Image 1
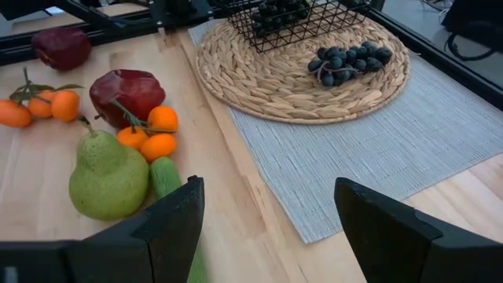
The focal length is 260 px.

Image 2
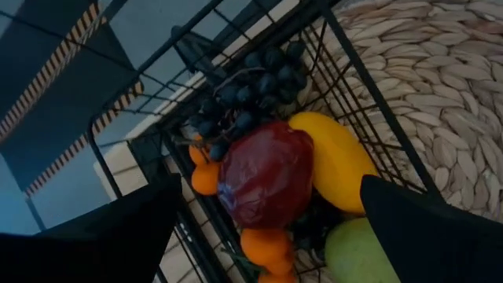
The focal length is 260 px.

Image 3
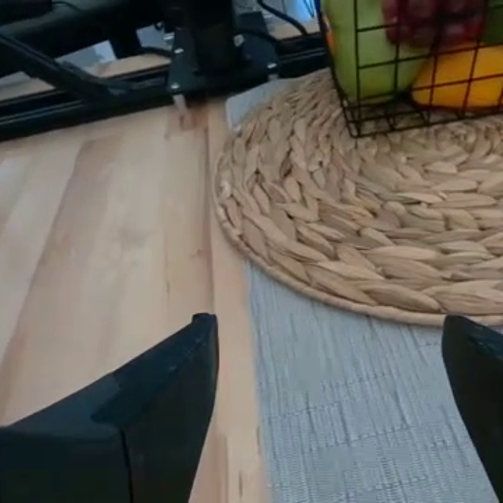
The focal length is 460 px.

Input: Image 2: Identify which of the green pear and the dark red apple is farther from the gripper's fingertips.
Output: The green pear.
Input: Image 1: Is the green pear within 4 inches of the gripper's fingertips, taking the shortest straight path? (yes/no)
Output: No.
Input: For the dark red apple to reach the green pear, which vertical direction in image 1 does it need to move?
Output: Down.
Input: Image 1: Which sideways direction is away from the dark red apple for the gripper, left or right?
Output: Right.
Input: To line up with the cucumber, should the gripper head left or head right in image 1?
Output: Left.
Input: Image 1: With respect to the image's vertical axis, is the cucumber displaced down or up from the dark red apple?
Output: Down.
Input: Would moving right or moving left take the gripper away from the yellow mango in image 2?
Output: Left.
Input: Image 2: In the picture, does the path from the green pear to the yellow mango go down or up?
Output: Up.
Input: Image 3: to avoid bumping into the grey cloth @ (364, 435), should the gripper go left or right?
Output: Left.
